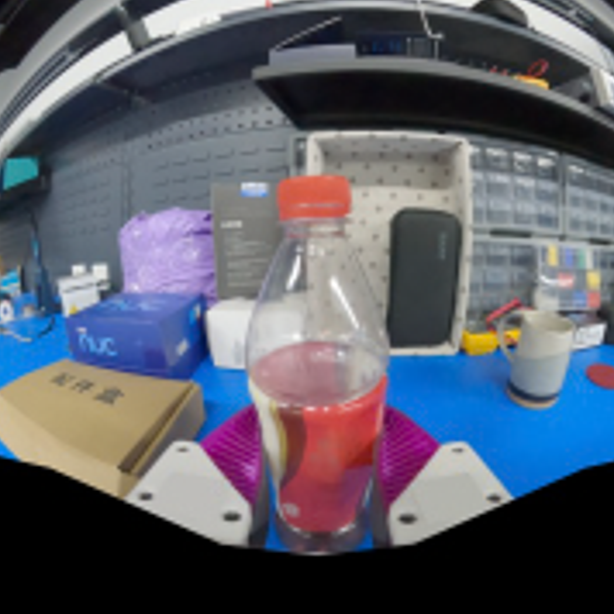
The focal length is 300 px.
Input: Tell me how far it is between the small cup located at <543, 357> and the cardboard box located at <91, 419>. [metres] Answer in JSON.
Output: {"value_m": 0.464}
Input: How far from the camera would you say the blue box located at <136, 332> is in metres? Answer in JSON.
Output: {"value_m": 0.348}
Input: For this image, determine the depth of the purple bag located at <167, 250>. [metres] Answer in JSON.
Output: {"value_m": 0.500}
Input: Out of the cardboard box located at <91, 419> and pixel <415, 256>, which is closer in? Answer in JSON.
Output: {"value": "cardboard box located at <91, 419>"}
